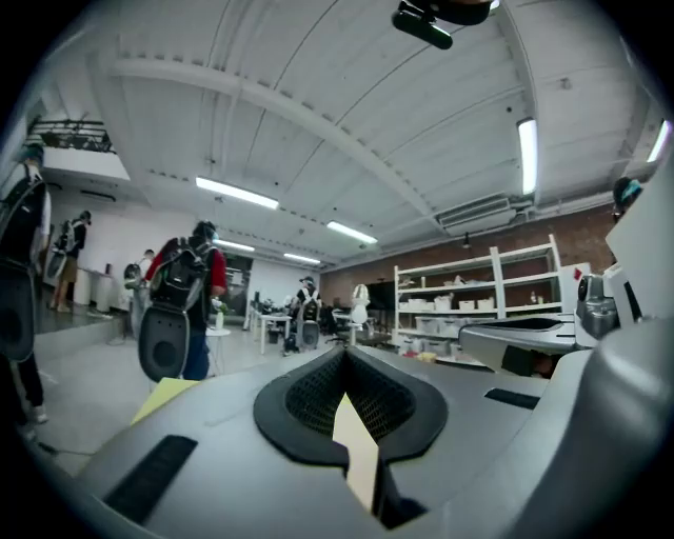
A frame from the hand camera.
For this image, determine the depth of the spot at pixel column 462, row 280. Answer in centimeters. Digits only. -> 251.1
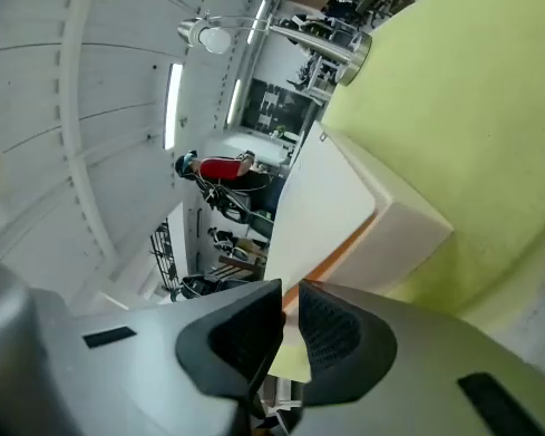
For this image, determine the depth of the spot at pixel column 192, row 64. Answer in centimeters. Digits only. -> 216.7
